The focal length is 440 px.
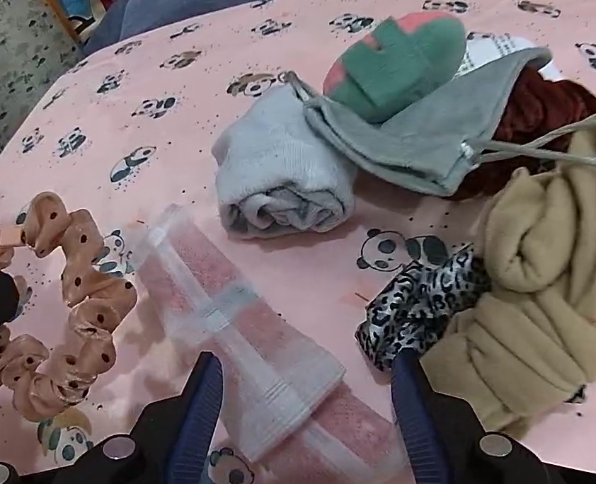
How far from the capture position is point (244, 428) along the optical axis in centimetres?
13.5

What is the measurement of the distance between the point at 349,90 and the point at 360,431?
0.424 ft

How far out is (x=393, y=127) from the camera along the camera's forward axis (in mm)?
168

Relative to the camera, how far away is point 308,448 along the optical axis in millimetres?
132

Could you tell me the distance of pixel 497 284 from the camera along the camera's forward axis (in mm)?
107

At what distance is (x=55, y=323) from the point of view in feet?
0.63

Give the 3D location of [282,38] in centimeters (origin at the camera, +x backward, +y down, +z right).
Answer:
(-30.6, -15.3, -1.2)

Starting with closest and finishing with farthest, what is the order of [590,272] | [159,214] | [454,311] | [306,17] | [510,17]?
[590,272]
[454,311]
[159,214]
[510,17]
[306,17]

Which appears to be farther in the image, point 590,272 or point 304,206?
point 304,206

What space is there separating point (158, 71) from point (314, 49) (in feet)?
0.45

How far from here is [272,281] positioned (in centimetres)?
17.5

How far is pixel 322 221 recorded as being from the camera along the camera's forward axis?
176mm

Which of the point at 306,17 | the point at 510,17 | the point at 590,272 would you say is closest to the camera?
the point at 590,272

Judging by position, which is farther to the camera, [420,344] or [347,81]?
[347,81]

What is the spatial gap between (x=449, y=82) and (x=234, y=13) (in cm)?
29.2

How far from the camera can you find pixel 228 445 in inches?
5.48

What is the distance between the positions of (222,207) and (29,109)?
64.6cm

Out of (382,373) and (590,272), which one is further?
(382,373)

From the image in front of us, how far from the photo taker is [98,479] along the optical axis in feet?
0.21

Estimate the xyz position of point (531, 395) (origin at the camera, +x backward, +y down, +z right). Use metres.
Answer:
(-0.095, 0.039, 0.059)

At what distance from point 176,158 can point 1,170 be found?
21.0cm

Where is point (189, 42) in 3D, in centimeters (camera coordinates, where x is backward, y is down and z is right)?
(-35.4, -17.7, -9.7)

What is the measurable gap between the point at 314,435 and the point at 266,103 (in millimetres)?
131
